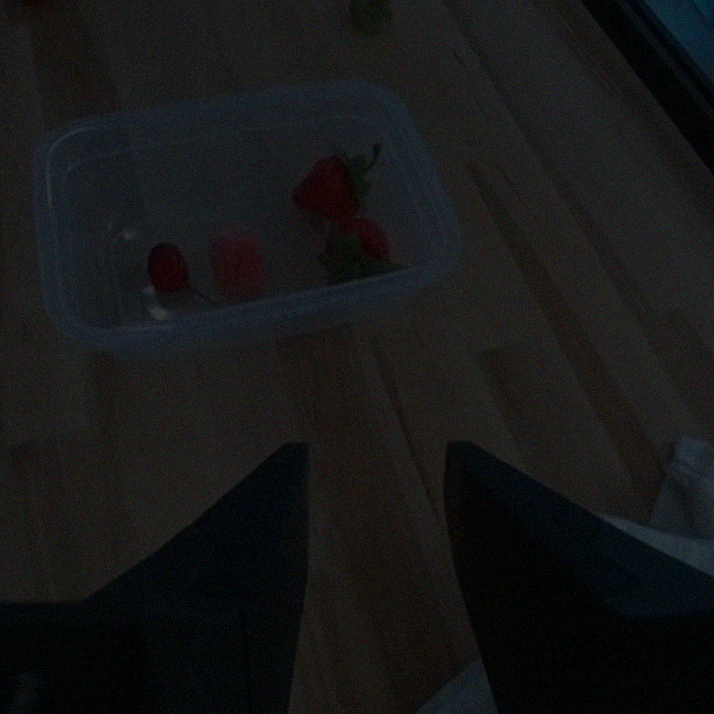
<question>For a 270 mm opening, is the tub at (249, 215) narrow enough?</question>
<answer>yes</answer>
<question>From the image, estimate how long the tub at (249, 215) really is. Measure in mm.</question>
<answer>182</answer>
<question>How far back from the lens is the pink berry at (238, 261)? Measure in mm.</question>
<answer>310</answer>
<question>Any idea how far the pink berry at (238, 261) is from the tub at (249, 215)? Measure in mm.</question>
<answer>41</answer>
